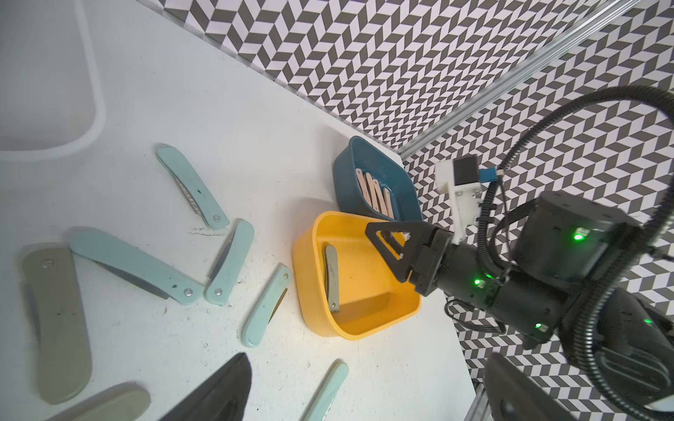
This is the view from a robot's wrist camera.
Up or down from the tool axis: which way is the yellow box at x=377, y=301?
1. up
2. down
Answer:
2
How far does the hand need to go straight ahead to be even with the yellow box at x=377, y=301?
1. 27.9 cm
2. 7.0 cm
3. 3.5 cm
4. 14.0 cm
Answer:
1
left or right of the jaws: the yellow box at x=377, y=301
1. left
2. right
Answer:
2
